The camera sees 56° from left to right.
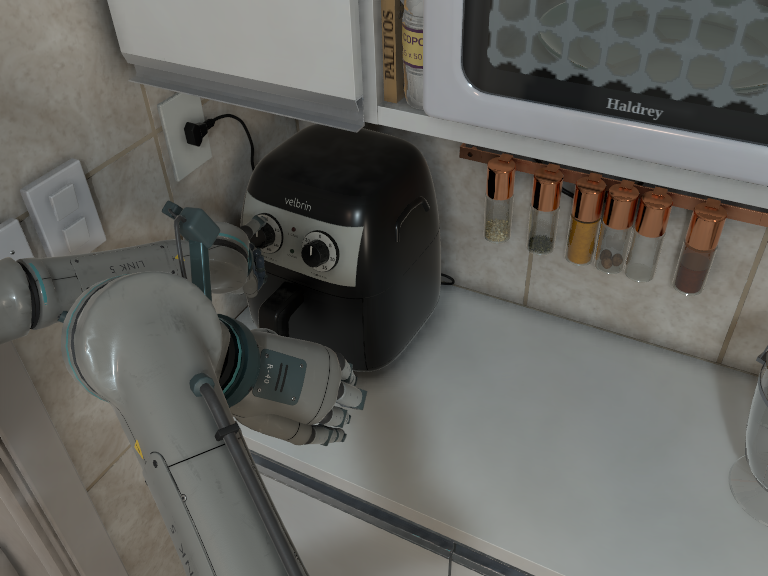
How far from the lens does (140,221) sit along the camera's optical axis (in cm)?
105.6

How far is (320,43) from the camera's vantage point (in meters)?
0.760

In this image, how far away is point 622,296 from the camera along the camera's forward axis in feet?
4.049

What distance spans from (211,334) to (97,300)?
0.066m

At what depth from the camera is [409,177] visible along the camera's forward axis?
1118 mm

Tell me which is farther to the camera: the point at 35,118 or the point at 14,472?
the point at 14,472

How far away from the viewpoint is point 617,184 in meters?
1.086

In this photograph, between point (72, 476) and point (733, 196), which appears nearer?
point (733, 196)

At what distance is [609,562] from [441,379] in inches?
15.35

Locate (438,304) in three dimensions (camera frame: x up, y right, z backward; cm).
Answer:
(-3.1, 10.3, -136.1)

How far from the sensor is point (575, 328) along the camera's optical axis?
1299 mm

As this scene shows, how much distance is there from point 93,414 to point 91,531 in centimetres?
20.2

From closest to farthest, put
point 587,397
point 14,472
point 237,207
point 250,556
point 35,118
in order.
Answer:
point 250,556 < point 35,118 < point 14,472 < point 587,397 < point 237,207

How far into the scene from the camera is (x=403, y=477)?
1066 mm

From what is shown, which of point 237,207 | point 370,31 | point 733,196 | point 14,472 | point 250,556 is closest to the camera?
point 250,556

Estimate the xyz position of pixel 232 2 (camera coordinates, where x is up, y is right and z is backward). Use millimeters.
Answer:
(310, -164, -783)

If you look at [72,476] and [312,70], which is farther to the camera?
[72,476]

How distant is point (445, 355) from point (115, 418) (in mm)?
549

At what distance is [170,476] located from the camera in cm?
37.1

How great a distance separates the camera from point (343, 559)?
1.254 m

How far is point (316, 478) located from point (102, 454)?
33.7cm

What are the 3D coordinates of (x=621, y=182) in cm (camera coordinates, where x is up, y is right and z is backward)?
(15.9, 35.7, -108.5)

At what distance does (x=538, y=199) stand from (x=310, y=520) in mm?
654
